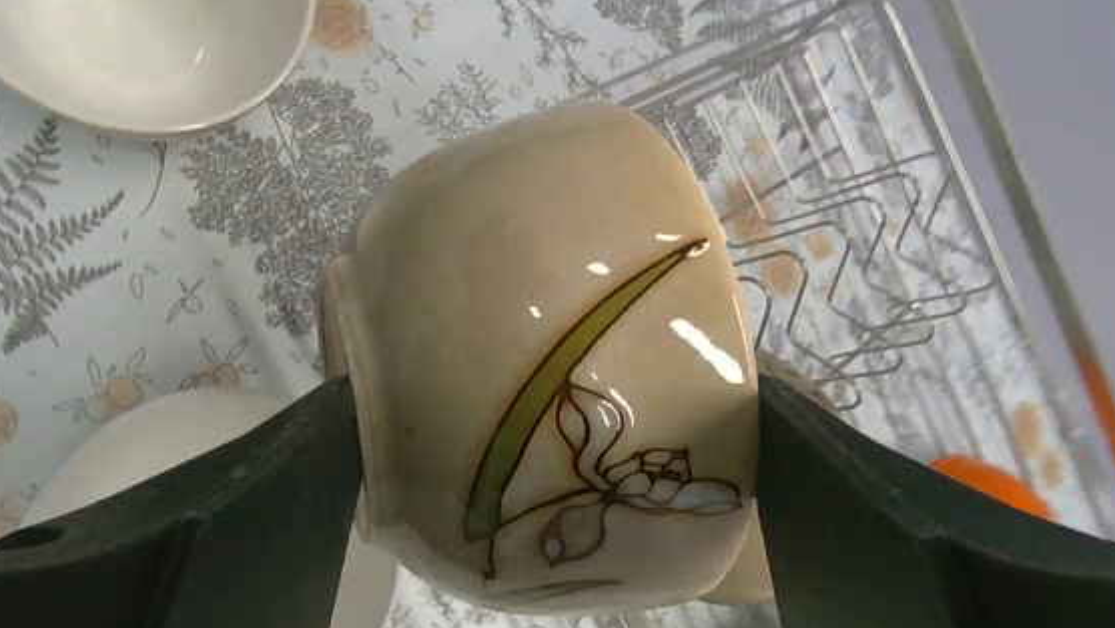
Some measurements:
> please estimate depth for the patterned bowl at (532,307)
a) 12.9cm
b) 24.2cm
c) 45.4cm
a
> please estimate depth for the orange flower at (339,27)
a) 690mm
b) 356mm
b
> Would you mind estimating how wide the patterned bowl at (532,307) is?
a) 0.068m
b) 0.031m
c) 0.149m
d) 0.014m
a
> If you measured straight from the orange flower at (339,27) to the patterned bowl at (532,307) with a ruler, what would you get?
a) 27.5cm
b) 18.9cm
a
